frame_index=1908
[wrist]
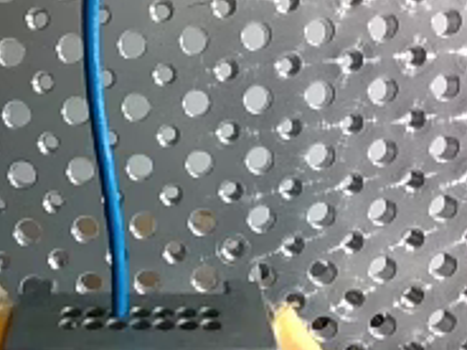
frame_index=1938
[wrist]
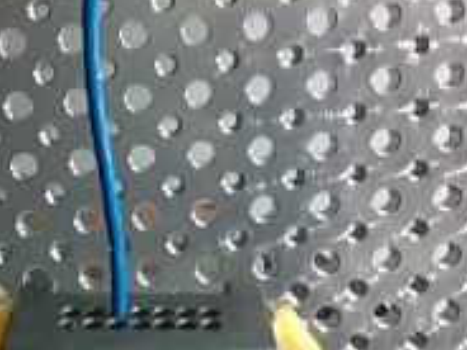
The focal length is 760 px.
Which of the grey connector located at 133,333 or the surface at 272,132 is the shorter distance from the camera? grey connector located at 133,333
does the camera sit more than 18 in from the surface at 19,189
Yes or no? No
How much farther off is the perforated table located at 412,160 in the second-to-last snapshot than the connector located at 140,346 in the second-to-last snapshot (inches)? 6.1
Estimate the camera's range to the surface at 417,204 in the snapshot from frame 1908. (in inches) 10.5
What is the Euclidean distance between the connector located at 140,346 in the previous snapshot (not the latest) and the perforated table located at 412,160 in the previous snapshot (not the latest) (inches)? 6.8
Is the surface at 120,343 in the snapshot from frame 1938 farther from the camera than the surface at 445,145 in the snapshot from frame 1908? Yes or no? No
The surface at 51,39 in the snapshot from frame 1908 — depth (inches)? 9.7
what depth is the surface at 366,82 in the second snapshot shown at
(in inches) 10.2
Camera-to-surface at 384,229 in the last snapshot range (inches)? 10.5
